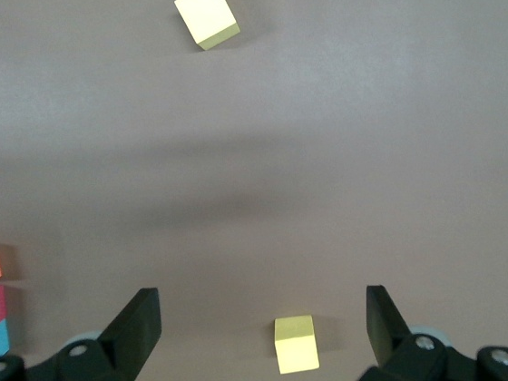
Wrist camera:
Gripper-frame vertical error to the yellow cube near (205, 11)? 0.225 meters up
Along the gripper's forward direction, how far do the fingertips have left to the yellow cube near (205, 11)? 0.322 meters
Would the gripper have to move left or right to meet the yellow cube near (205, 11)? Left
